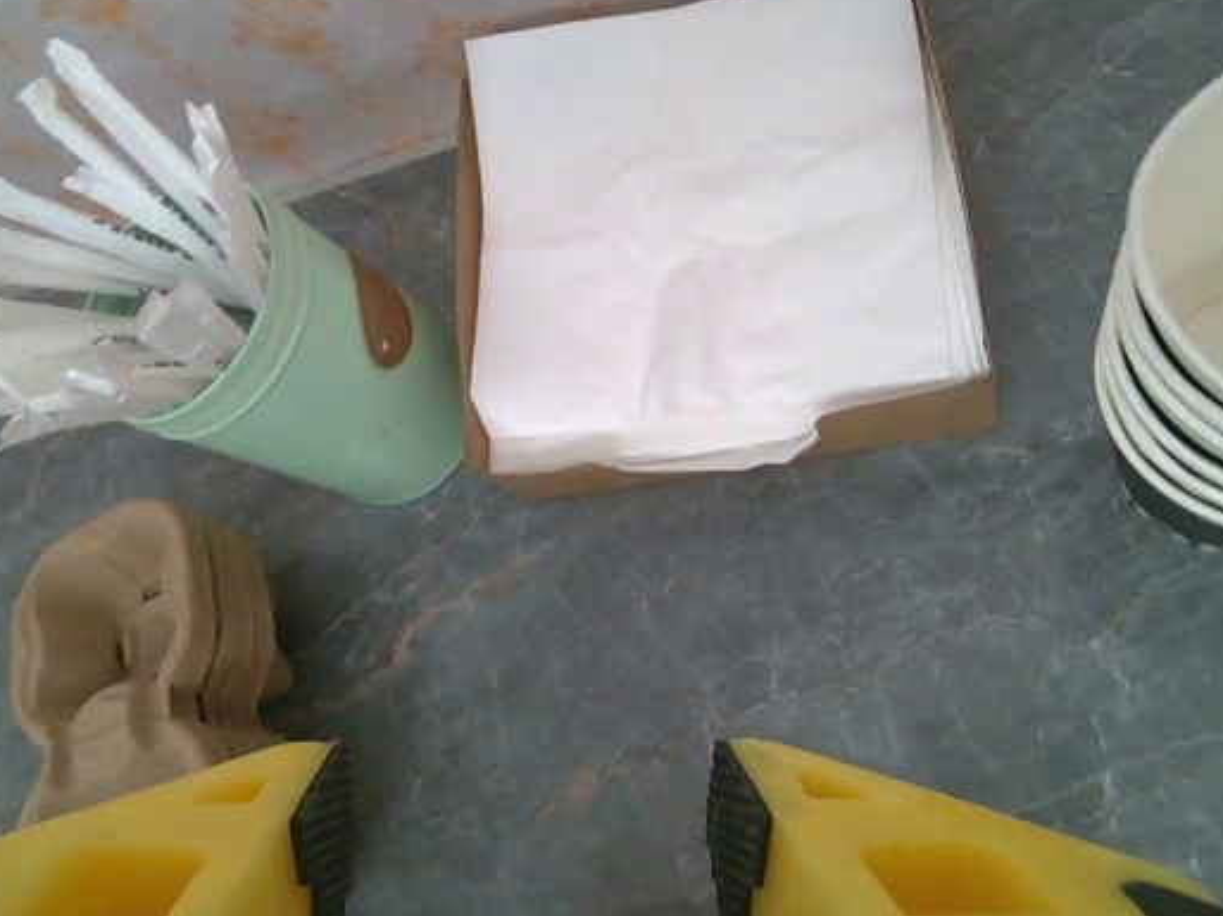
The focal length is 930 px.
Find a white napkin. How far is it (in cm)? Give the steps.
Location: (724, 262)
Edges: (482, 278), (951, 163)
Size in pixels = sqrt((951 - 482)**2 + (278 - 163)**2) = 483 px
Real size ~ 20.2 cm
Depth = focal length * real size / size in pixels = 930 * 20.2 / 483 = 38.9 cm
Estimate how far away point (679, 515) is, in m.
0.410
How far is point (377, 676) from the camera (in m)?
0.458
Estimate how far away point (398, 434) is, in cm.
42.6
